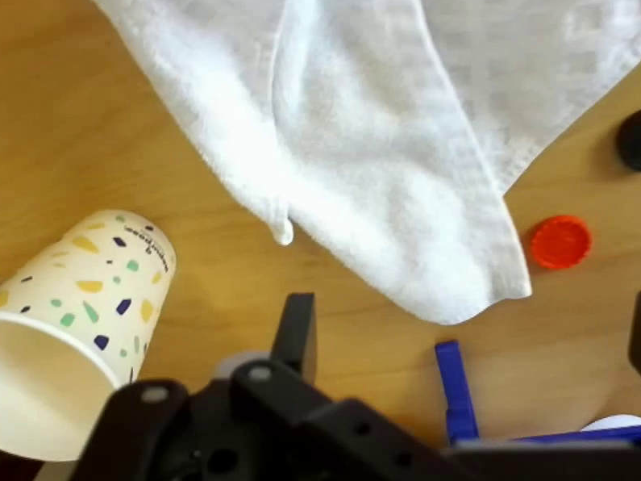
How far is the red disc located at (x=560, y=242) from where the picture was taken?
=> 32.2 cm
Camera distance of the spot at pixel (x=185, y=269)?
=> 37.2 cm
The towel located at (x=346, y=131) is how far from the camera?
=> 30.0 cm
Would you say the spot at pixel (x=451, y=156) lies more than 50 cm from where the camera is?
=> No
